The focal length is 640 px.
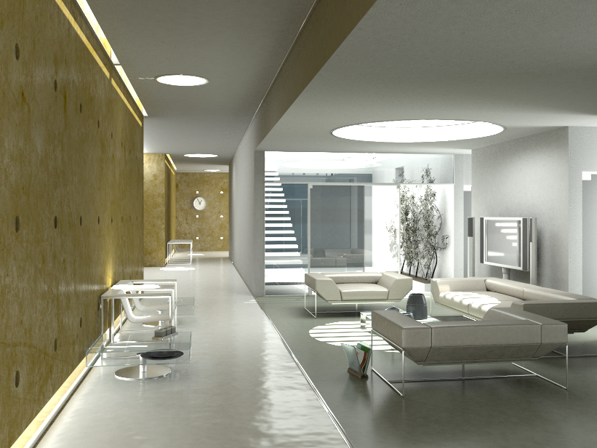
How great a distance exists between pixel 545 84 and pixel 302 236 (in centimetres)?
681

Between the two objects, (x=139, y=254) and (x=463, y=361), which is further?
(x=139, y=254)

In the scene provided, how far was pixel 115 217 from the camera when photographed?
808cm

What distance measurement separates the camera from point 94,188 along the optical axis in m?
6.44

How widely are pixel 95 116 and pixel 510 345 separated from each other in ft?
14.8

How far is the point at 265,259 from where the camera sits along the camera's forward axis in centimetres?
1204

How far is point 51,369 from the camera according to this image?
4643 mm

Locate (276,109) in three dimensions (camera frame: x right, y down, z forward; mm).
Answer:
(-284, -1493, 8386)

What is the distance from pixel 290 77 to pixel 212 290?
6.71 m

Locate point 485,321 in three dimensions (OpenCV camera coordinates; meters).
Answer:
(1.61, 0.84, 5.56)

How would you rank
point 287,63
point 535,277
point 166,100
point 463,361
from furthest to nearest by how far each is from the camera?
point 166,100, point 535,277, point 287,63, point 463,361

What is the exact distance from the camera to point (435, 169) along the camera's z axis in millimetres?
12504

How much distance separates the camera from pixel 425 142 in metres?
10.7

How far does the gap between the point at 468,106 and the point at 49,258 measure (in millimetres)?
4688

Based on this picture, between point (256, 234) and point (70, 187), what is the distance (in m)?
6.84

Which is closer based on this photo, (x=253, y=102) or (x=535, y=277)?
(x=535, y=277)

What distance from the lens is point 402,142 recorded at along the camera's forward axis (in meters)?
10.5

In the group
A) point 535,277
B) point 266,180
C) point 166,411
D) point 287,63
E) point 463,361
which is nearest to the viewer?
point 166,411

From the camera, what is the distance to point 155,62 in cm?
760

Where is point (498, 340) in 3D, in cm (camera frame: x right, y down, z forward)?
(168, 98, 543)

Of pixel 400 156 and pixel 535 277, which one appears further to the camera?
pixel 400 156

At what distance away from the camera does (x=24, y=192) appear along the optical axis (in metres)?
3.90

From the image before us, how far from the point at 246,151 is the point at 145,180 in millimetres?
5576
